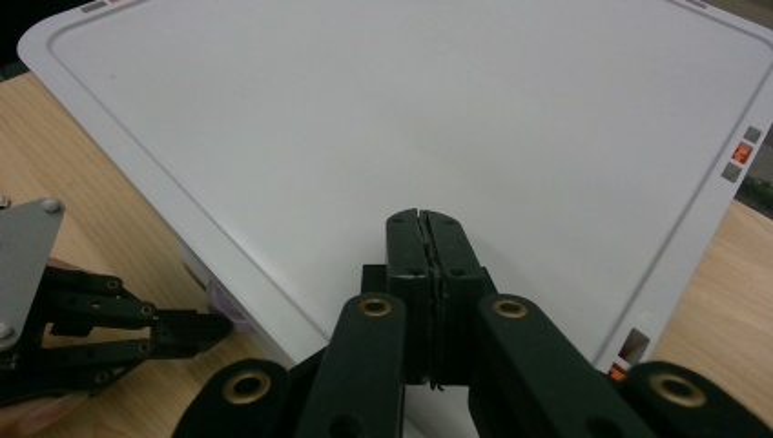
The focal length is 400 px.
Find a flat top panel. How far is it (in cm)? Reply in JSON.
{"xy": [411, 110], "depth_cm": 14.8}
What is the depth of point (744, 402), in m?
0.260
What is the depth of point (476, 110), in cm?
15.0
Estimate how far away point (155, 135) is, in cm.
13.4
